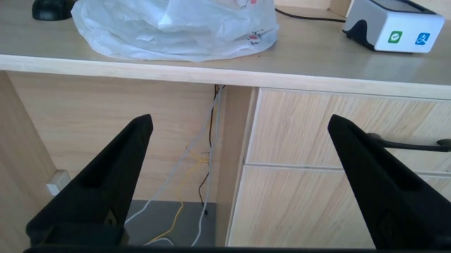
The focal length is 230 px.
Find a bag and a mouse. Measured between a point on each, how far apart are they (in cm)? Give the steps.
Bag: at (179, 30), depth ≈ 24.2 cm
Mouse: at (49, 10), depth ≈ 36.1 cm
Offset across the image ≈ 24.8 cm
Depth offset = 36.1 - 24.2 = 11.9 cm
Straight-line distance = √(offset across the image² + depth offset²) = √(24.8² + 11.9²) = 27.5 cm
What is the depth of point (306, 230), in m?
0.472
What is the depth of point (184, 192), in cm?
117.2
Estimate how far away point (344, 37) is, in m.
0.403
